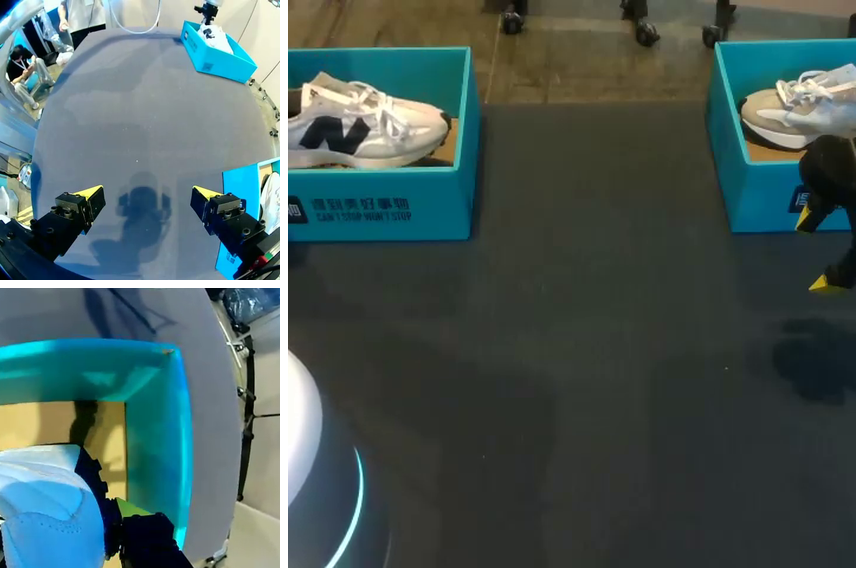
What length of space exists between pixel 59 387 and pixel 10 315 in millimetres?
201

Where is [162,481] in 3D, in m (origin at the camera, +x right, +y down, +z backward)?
(0.019, 0.040, -0.129)

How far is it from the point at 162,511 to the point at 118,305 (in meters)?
0.299

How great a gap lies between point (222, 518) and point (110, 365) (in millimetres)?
348

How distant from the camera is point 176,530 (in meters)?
0.102

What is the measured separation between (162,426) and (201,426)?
0.170 m

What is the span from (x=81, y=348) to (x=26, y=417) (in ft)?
0.519

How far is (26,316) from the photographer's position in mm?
194

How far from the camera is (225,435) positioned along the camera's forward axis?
29.4 cm

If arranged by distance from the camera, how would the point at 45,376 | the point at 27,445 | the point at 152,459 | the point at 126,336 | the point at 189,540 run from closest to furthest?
the point at 45,376 < the point at 152,459 < the point at 27,445 < the point at 126,336 < the point at 189,540

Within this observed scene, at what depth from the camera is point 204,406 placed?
27.9 cm

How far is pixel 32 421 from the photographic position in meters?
0.194

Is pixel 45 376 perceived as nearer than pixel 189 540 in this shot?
Yes

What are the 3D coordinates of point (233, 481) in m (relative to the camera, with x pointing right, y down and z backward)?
(0.194, 0.102, -0.302)

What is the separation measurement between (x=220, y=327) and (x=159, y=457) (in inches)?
13.75

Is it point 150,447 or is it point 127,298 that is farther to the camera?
point 127,298

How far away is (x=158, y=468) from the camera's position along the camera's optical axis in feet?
0.449

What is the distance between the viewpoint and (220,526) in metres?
0.295

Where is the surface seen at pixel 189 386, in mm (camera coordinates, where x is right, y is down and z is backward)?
(83, -66, -272)

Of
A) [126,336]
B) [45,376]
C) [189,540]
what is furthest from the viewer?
[189,540]

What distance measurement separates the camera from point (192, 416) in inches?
10.63

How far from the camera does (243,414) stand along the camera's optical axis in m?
1.376

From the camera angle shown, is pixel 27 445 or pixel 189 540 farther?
pixel 189 540
